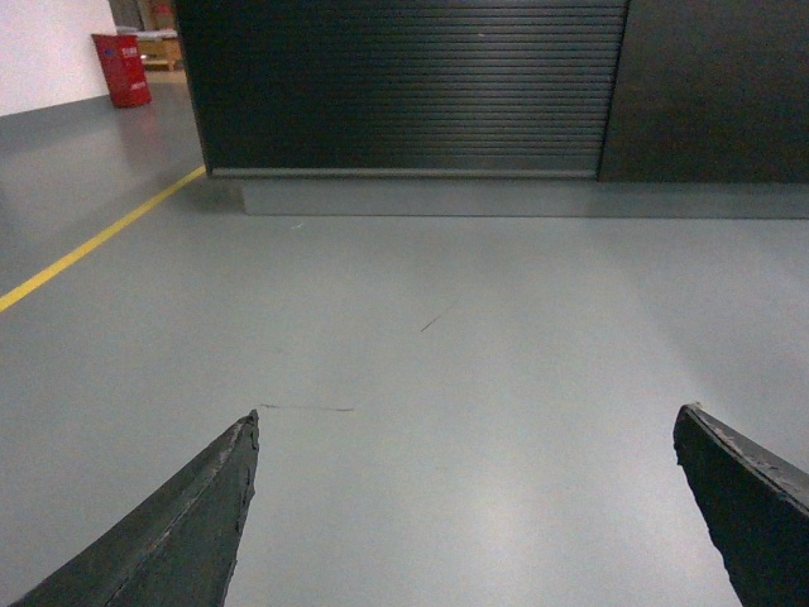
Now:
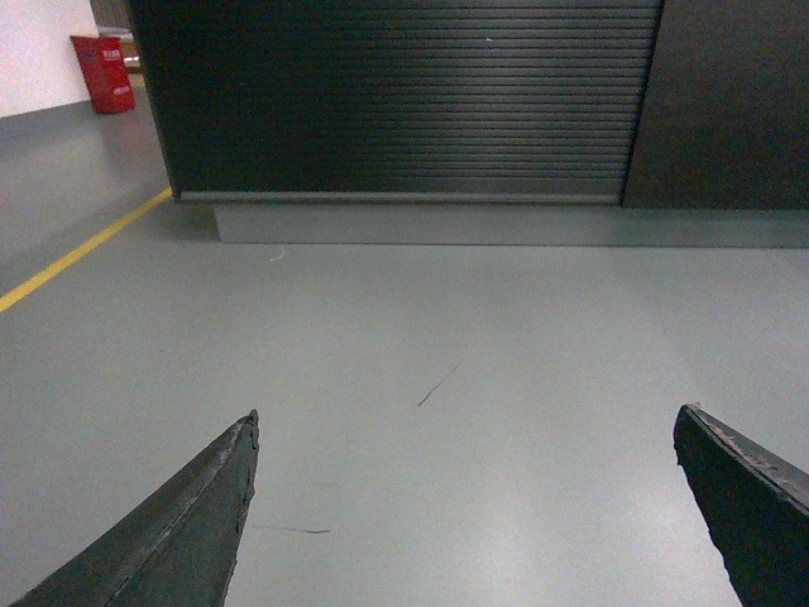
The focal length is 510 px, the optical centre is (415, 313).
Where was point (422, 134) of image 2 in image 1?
[424, 117]
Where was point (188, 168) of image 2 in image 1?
[219, 148]
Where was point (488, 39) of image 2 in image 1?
[480, 35]
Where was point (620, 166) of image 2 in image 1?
[596, 144]
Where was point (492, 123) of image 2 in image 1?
[484, 107]
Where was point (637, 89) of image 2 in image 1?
[609, 77]
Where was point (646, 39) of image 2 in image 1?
[615, 34]
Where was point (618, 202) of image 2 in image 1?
[595, 177]
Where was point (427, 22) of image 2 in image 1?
[428, 19]
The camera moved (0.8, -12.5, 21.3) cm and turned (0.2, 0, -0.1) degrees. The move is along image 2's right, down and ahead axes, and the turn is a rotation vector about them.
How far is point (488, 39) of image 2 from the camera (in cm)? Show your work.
Match in image 1: (480, 35)
Lens distortion: small
Without the rotation = (480, 35) rotated by (-0.2, 0, 0.1) degrees = (480, 37)
Shift in x = 480 - 488 = -8 px, too small to triangulate
Depth by eye ≈ 129.3 cm
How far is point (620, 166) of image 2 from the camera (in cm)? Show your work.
Match in image 1: (596, 144)
Lens distortion: small
Without the rotation = (596, 144) rotated by (-0.2, 0, 0.1) degrees = (596, 146)
Shift in x = 596 - 620 = -24 px
Pixels from centre = 596 - 415 = 181 px
Depth = (focal length · move right - pixels from centre · move ahead) / shift = (510 · 0.8 - 181 · 21.3) / (-24) = (408 - 3855.3) / (-24) = -3447.3 / (-24) = 143.6 cm
